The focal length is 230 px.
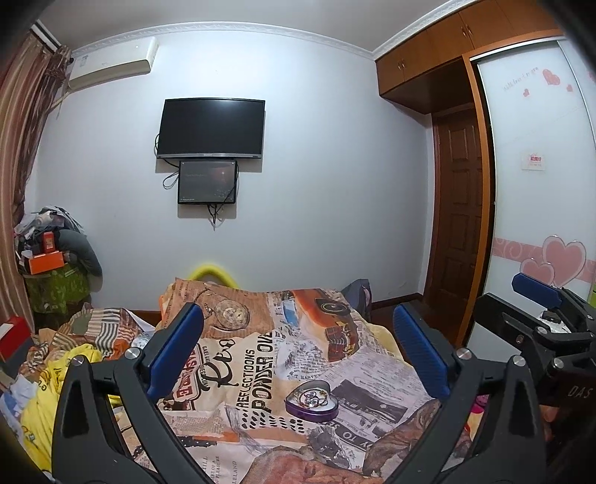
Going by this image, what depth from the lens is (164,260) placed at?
1.413 metres

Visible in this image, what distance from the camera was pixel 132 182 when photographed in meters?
1.253

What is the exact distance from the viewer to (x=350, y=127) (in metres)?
1.710

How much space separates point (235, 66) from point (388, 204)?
1753mm

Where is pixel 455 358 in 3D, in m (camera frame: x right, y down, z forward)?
(0.060, 0.046, 0.064)

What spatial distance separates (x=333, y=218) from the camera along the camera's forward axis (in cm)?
178.4

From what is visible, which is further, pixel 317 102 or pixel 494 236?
pixel 317 102

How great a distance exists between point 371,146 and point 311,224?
2.901ft

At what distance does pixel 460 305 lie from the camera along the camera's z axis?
1.682 m

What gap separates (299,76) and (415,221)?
1727 mm

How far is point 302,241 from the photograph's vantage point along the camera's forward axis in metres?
1.727

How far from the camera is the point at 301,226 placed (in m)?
1.706

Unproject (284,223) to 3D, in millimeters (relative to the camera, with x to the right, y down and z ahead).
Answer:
(-107, -121, 1658)

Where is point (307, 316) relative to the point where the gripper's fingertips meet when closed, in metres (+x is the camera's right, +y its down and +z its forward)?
(0.034, 0.261, 0.724)

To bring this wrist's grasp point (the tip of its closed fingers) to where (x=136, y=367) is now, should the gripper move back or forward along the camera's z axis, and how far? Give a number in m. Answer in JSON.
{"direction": "back", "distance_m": 0.073}

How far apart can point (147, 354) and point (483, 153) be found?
1.471 m

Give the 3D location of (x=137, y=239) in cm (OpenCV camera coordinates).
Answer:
(-113.4, -0.4, 132.4)

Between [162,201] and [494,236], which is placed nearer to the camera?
[494,236]

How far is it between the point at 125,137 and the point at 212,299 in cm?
139.5

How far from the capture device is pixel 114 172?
1.185m

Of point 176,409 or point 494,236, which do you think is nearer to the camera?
point 176,409

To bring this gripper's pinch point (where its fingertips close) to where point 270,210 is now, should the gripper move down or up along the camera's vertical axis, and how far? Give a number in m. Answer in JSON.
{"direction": "up", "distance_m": 0.243}

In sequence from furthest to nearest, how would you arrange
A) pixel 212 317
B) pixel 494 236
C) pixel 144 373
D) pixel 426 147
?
pixel 426 147, pixel 494 236, pixel 212 317, pixel 144 373

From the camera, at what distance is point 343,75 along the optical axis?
5.296 ft

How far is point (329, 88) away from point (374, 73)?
599 mm

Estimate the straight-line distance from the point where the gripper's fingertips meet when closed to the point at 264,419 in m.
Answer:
0.349

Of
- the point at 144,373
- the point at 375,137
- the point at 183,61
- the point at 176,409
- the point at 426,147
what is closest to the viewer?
the point at 144,373
